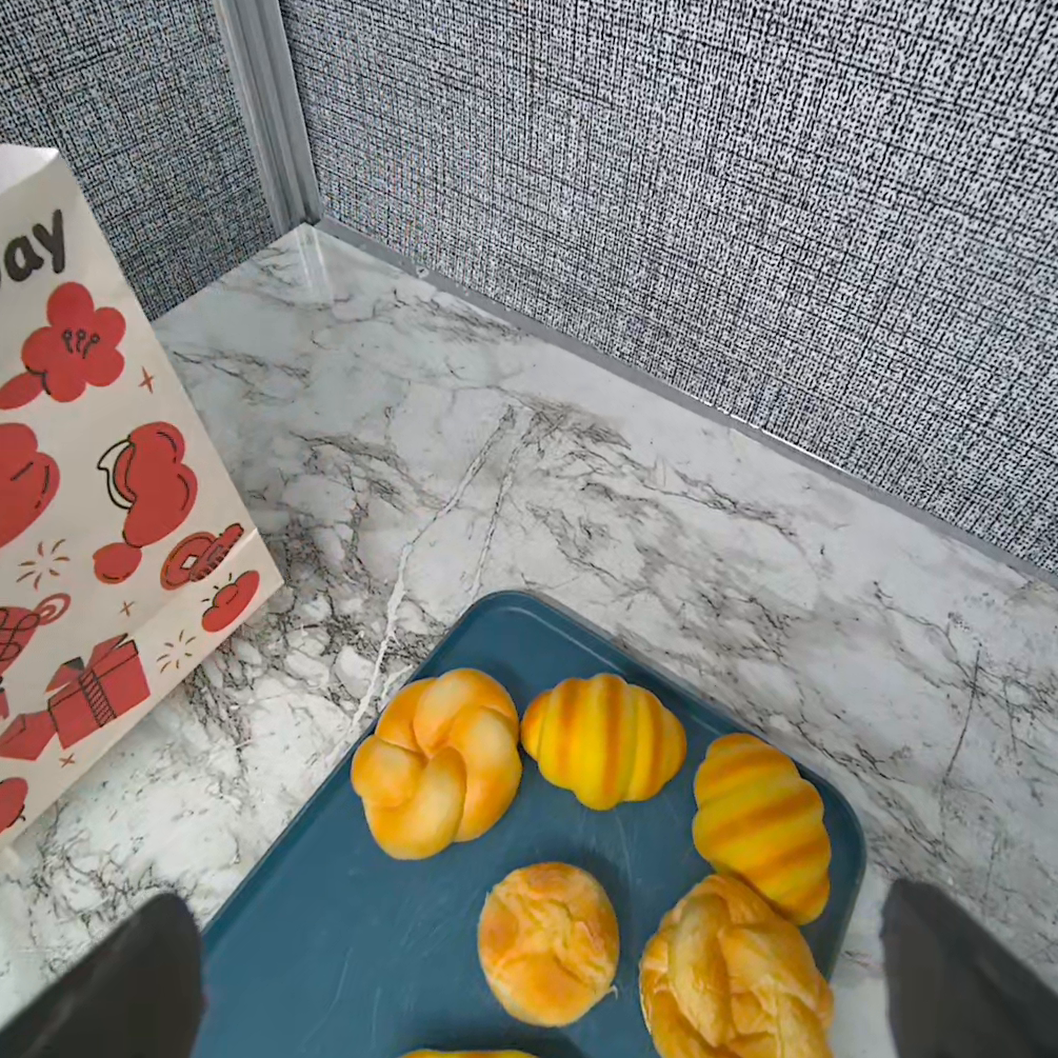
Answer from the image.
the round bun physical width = 2.6 in
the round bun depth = 13.0 in
